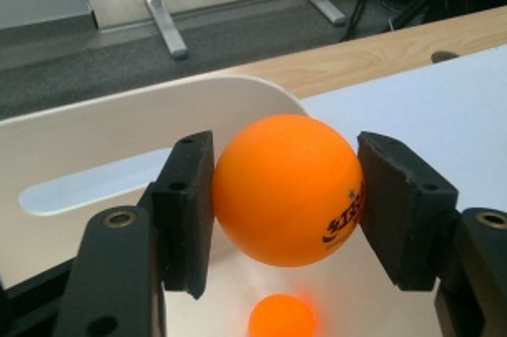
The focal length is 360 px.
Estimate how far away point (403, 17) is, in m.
1.541
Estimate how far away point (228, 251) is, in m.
0.265
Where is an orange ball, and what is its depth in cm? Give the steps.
Position in the image: (281, 321)
Edge pixels: (248, 327), (315, 327)
Apparent size = 315 - 248 = 67 px
Actual size ≈ 4.1 cm
Distance = focal length * actual size / apparent size = 360 * 4.1 / 67 = 22.0 cm
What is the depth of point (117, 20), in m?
1.627
